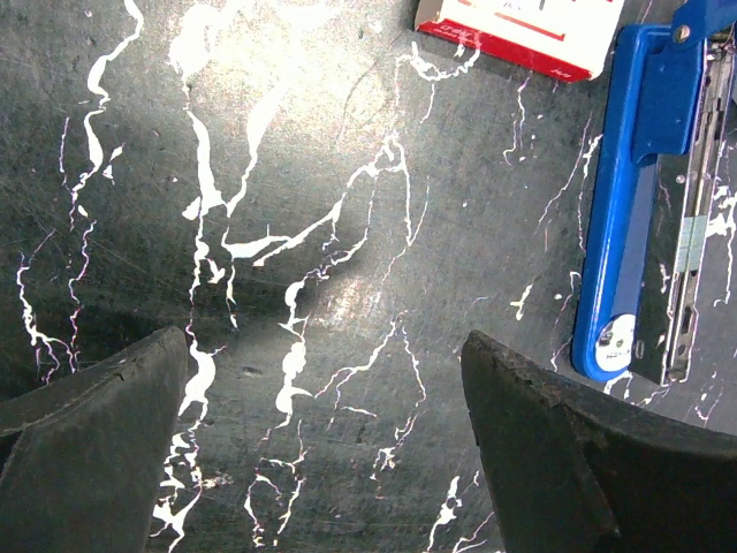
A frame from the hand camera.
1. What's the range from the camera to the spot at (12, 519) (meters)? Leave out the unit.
0.064
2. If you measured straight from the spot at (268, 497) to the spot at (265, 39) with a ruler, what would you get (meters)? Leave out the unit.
0.167
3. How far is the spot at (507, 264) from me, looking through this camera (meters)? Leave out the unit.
0.209
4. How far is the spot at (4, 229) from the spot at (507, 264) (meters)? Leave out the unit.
0.178
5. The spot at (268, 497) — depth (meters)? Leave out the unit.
0.195
